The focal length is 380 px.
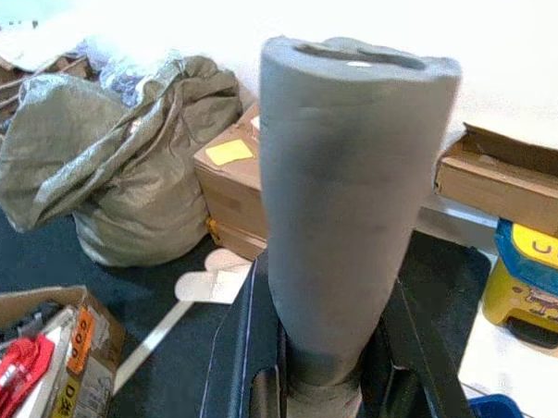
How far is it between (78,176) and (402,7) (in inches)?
28.72

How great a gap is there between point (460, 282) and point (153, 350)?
74.7cm

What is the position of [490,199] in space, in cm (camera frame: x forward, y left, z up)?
(68.6, -38.9, 1.8)

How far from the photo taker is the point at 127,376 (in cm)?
85.1

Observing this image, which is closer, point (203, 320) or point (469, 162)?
point (469, 162)

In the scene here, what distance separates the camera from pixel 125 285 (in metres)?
1.019

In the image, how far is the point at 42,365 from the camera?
0.721 metres

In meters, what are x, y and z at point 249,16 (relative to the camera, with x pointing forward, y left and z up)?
(0.877, 0.070, 0.451)

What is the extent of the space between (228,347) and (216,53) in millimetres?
1045

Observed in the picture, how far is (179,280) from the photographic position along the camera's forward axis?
1.001 meters

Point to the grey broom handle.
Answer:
(342, 200)

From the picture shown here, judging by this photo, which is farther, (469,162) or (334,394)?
(469,162)

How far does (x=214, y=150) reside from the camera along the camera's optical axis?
2.862 ft

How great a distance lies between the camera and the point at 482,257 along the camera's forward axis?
0.938m

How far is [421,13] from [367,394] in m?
0.776

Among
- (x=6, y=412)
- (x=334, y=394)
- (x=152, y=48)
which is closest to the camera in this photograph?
(x=334, y=394)

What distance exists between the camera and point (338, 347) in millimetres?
67

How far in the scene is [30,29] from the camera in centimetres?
116.0
